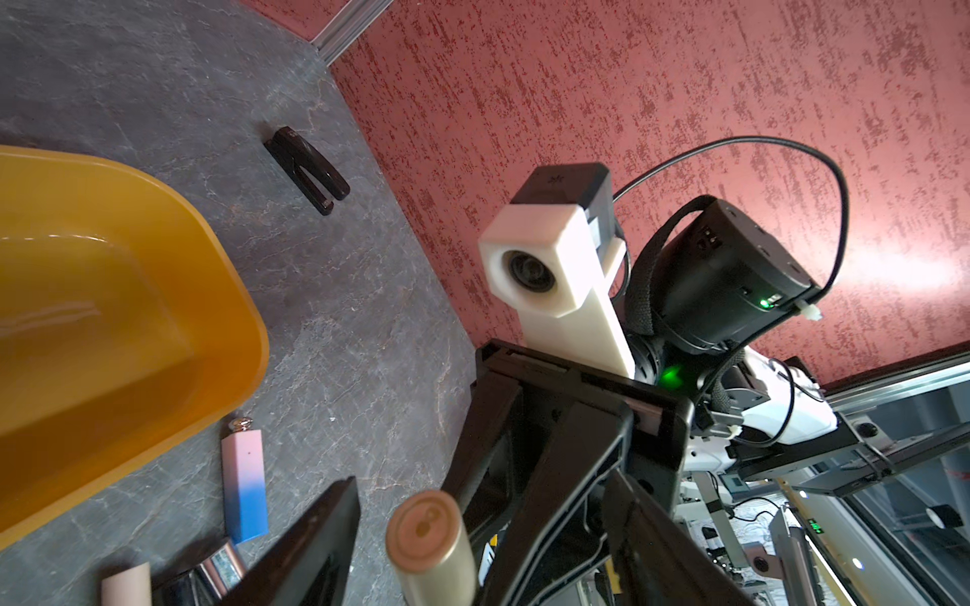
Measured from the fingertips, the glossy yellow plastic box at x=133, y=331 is 28.4 cm away.
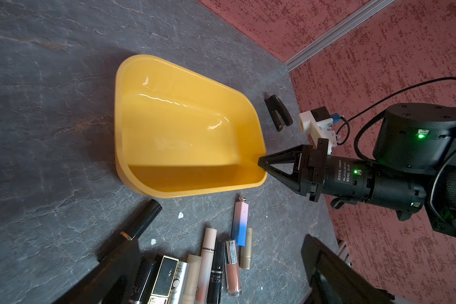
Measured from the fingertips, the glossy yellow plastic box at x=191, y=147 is 21.8 cm away.
